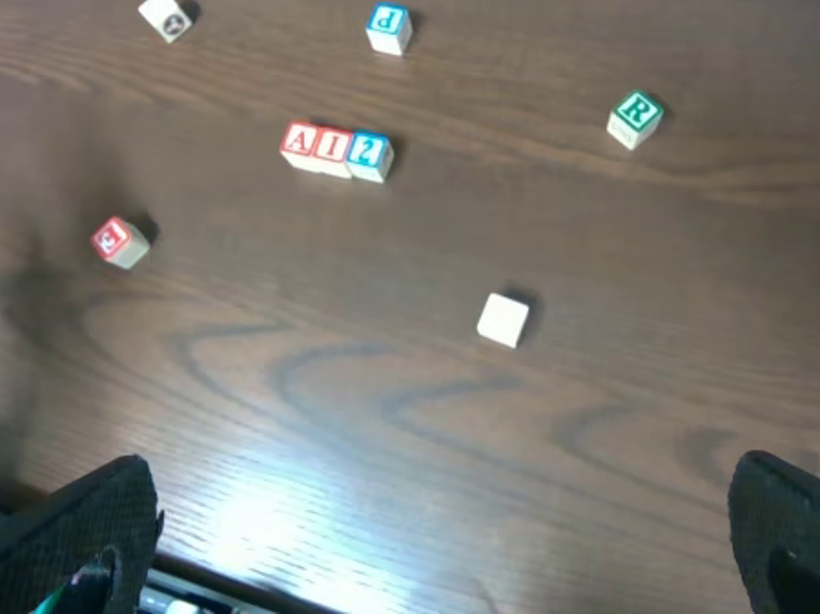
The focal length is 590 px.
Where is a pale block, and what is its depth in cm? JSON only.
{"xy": [389, 28], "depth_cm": 52.5}
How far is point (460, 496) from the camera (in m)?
0.447
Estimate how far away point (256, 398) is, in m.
0.490
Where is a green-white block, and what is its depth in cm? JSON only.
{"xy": [635, 115], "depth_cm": 47.0}
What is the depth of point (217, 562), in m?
0.462
